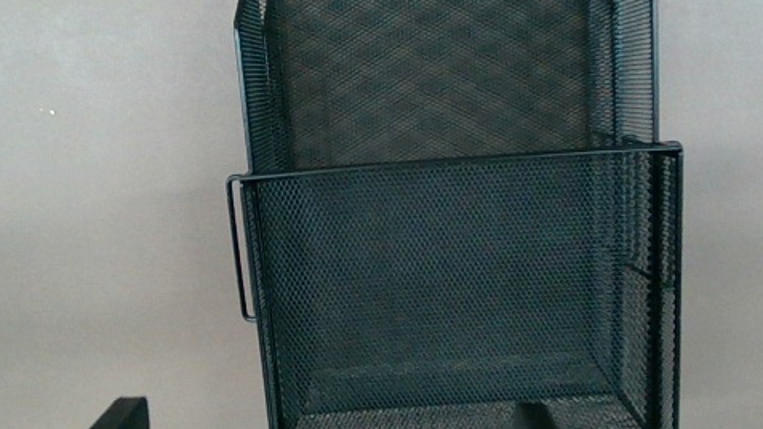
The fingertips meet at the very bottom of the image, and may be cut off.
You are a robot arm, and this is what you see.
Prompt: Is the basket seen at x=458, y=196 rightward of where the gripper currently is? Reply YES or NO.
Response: YES.

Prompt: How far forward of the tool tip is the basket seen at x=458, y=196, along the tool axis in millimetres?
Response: Approximately 335 mm.

